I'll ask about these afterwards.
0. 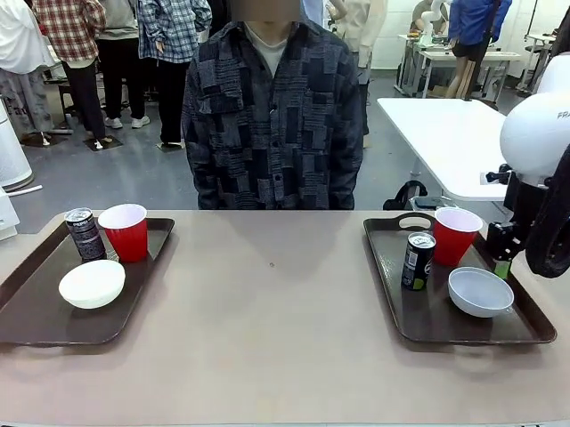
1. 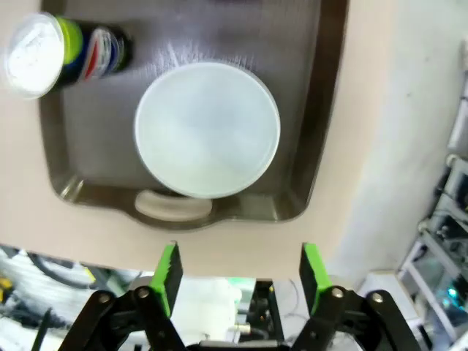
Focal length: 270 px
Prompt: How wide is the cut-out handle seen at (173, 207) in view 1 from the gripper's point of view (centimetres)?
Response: 2.7 cm

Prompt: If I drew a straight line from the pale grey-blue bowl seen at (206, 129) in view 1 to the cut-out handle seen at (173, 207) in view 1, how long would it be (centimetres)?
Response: 9.7 cm

